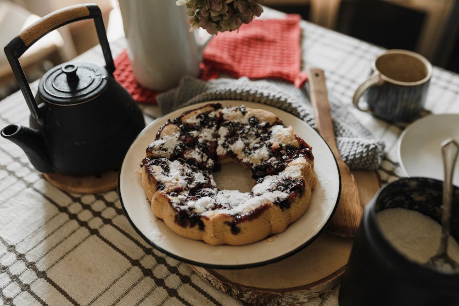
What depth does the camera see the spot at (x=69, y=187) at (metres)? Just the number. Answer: 0.775
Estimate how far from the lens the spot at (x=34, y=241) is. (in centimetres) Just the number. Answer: 72.6
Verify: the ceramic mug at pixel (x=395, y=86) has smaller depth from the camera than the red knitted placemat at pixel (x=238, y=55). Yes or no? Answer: yes
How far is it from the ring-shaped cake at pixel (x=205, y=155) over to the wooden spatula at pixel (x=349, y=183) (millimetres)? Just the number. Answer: 193
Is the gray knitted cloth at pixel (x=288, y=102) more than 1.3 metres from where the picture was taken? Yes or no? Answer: no
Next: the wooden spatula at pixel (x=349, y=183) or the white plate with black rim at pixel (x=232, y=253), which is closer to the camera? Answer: white plate with black rim
